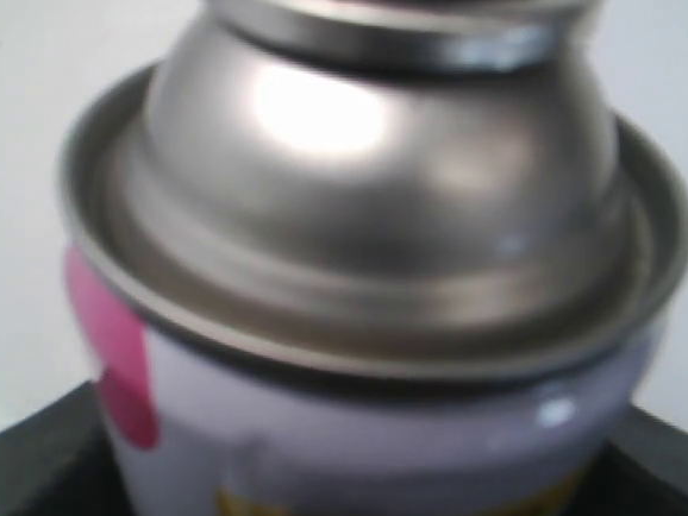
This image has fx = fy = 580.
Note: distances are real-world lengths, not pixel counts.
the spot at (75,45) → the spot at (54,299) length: 11.6 cm.
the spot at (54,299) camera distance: 27.5 cm.
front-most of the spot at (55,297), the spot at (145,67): The spot at (145,67).
